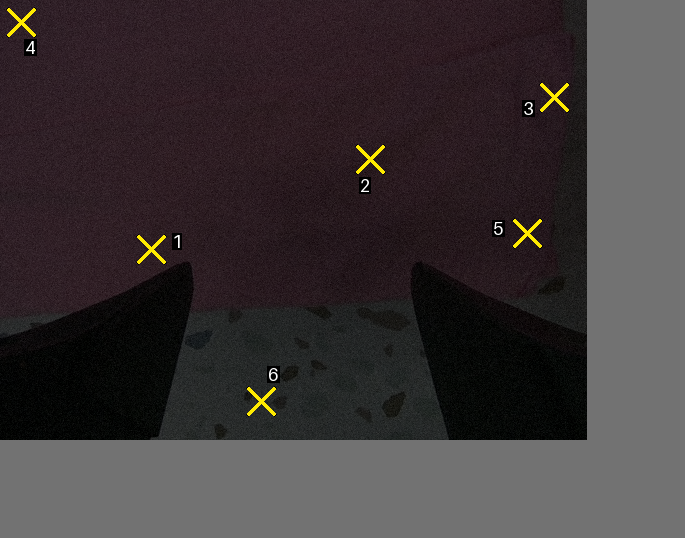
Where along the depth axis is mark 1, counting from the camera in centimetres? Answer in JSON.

{"result_cm": 22.6}

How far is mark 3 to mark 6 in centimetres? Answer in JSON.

{"result_cm": 23.9}

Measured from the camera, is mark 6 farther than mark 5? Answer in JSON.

{"result": true}

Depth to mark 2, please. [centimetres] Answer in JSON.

{"result_cm": 19.9}

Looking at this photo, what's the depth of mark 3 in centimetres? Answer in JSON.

{"result_cm": 18.2}

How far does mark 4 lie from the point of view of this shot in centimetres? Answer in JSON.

{"result_cm": 20.5}

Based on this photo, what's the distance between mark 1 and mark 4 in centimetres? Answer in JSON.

{"result_cm": 13.8}

